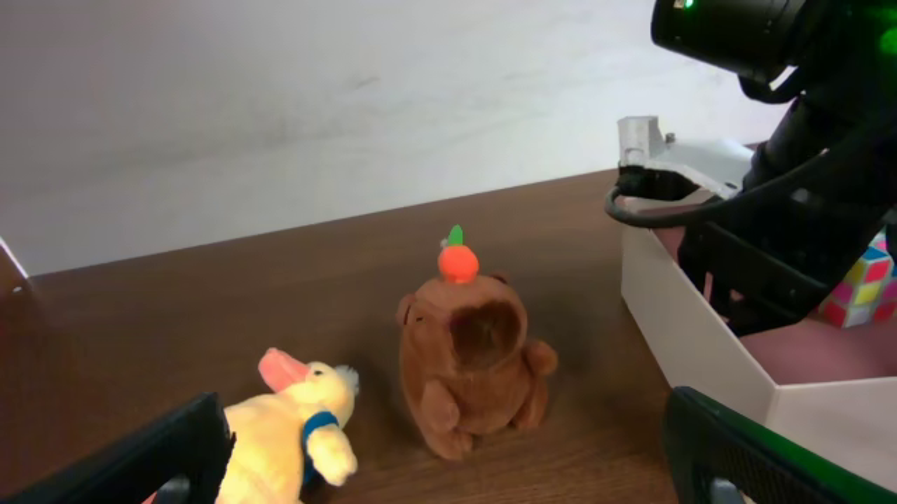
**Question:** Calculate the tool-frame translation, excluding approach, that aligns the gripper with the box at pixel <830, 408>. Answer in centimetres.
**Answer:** In the gripper's frame, pointing the fingers straight at the box at pixel <830, 408> calls for a shift of 15.0 cm to the right and 6.0 cm down.

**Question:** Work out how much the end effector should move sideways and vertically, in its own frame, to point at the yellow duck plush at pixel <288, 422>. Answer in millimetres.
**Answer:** Move the gripper 93 mm to the left and 130 mm down.

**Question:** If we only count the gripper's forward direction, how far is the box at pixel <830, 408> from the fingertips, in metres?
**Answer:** It's 0.061 m.

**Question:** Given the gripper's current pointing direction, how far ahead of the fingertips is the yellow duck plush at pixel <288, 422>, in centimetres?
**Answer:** Around 12.1 cm to go.

